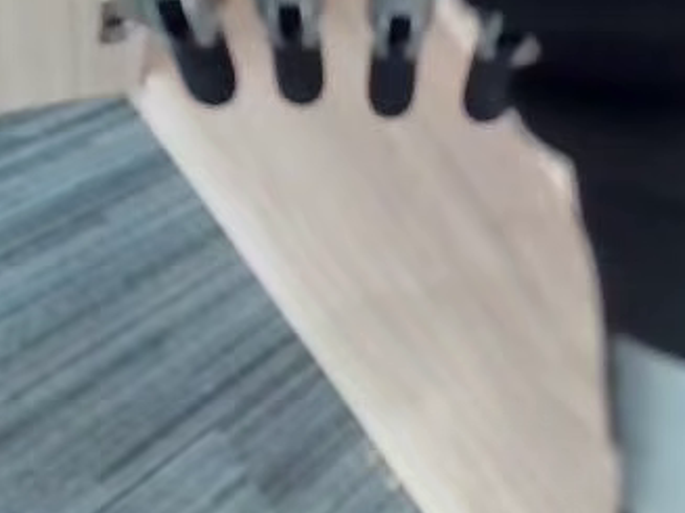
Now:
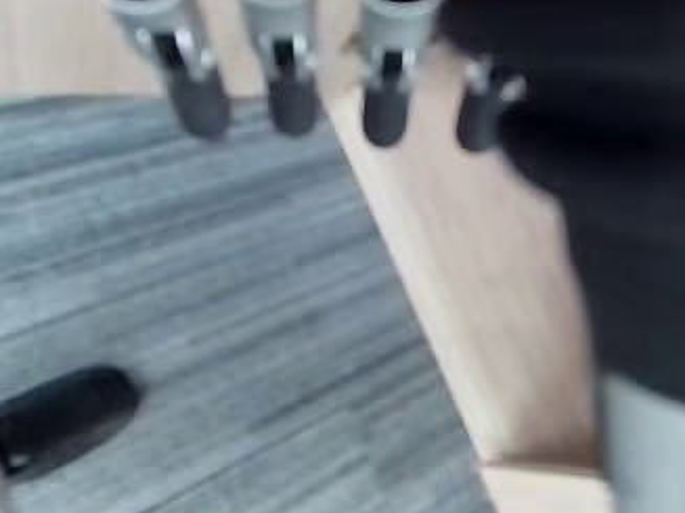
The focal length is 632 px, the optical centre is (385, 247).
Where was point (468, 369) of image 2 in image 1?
[340, 359]
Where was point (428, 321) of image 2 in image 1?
[294, 315]
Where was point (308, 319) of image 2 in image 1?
[152, 342]
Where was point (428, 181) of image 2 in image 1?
[259, 172]
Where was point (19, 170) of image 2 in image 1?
out of view
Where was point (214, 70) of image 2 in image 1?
moved
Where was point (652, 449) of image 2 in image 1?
on the gripper
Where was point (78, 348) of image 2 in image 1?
out of view
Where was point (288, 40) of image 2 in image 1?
moved
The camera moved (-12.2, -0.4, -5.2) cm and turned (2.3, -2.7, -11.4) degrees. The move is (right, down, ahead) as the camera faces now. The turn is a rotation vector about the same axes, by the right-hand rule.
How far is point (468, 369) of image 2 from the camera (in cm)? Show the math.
In image 1: (340, 359)
Lens distortion: small
Corrected for the turn = (340, 359) rotated by (-2.3, 2.7, 11.4) degrees = (346, 377)
Disparity in x = 346 − 468 = -122 px
Pixels from centre = 346 − 385 = -39 px
Depth = (focal length × move right − pixels from centre × move ahead) ÷ disparity = (632 × (-12.2) − (-39) × (-5.2)) ÷ (-122) = (-7710.4 − 202.8) ÷ (-122) = -7913.2 ÷ (-122) = 64.9 cm
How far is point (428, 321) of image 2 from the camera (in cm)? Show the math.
In image 1: (294, 315)
Lens distortion: small
Corrected for the turn = (294, 315) rotated by (-2.3, 2.7, 11.4) degrees = (310, 324)
Disparity in x = 310 − 428 = -118 px
Pixels from centre = 310 − 385 = -75 px
Depth = (focal length × move right − pixels from centre × move ahead) ÷ disparity = (632 × (-12.2) − (-75) × (-5.2)) ÷ (-118) = (-7710.4 − 390) ÷ (-118) = -8100.4 ÷ (-118) = 68.6 cm
